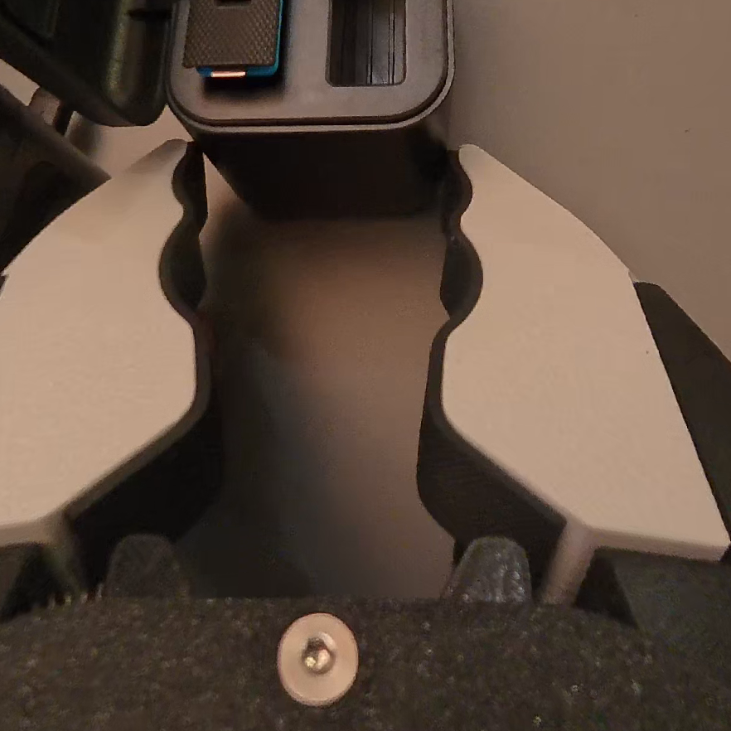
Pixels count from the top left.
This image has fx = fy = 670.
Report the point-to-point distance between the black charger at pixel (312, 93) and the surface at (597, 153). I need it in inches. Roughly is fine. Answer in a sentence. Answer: The straight-line distance between the black charger at pixel (312, 93) and the surface at (597, 153) is 3 inches.
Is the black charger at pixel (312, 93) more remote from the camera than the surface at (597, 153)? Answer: No
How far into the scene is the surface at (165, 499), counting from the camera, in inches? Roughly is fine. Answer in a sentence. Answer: Seen from the camera, the surface at (165, 499) lies at a depth of 3 inches.
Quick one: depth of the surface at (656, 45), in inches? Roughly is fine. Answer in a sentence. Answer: The surface at (656, 45) lies at roughly 6 inches from the camera.
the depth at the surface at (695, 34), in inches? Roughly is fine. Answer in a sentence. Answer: As far as I can tell, the surface at (695, 34) is 6 inches from the camera.
